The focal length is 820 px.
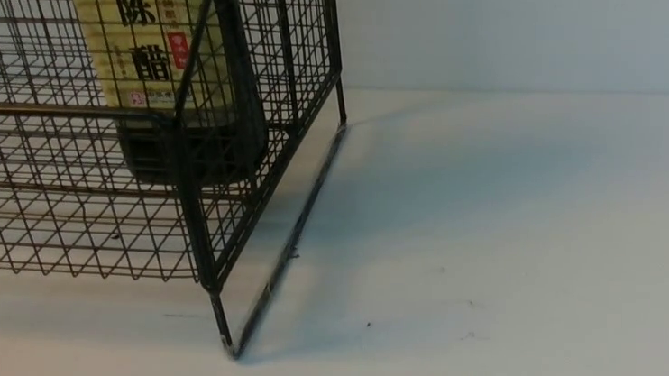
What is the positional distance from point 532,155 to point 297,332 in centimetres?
19.7

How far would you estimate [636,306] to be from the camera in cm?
36.6

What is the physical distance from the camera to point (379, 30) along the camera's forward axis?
21.71 inches

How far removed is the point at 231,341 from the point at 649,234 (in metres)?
0.218

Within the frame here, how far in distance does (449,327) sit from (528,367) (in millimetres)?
41

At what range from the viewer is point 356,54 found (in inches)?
22.21

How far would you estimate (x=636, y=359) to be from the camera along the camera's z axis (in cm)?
33.8

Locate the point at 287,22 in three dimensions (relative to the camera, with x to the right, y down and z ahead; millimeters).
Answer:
(-24, -86, 435)

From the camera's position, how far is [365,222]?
43.5 centimetres

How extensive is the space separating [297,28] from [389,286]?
6.43 inches

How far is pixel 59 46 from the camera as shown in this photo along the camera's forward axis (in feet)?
1.961

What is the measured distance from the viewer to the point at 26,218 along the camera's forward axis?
0.453 meters

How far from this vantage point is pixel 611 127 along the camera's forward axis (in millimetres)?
504

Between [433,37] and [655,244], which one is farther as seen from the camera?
[433,37]

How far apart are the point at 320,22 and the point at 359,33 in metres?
0.067

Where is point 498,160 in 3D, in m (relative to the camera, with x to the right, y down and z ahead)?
(0.097, -0.017, 0.481)

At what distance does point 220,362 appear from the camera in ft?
1.161

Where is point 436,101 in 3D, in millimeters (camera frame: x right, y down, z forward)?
(68, -58, 547)

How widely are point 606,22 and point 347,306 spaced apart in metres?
0.274

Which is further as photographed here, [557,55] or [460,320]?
[557,55]

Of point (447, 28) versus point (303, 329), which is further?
point (447, 28)
